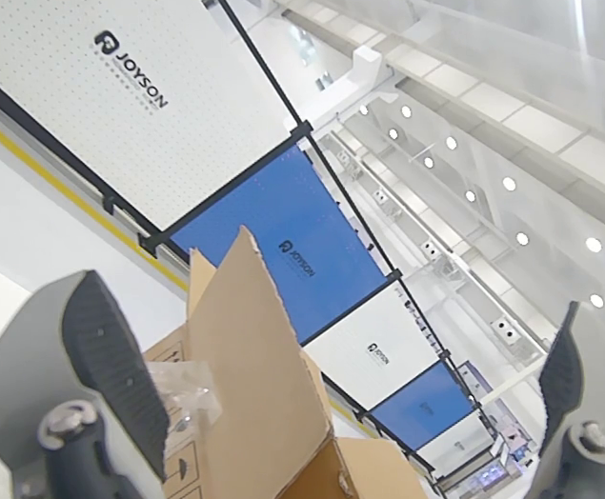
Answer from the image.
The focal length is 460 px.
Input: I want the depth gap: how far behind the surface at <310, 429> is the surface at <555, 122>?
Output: approximately 6.48 metres
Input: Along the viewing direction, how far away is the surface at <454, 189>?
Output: approximately 8.60 metres
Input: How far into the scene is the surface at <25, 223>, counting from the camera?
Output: approximately 1.82 metres
